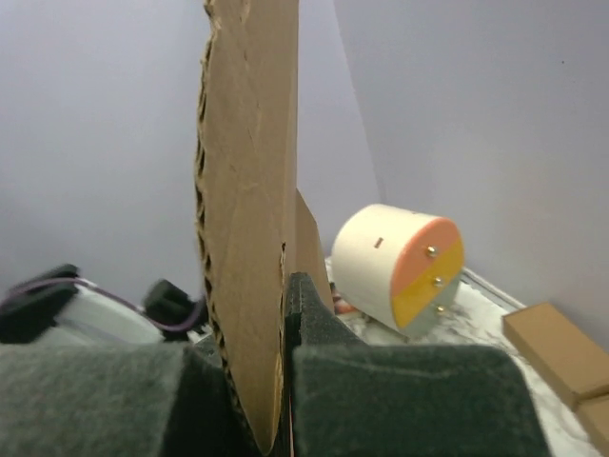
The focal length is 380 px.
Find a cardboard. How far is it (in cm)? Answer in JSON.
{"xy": [565, 357], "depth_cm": 62.0}
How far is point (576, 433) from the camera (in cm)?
57.0
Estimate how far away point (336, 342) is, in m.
0.078
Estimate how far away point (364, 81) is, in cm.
96.2
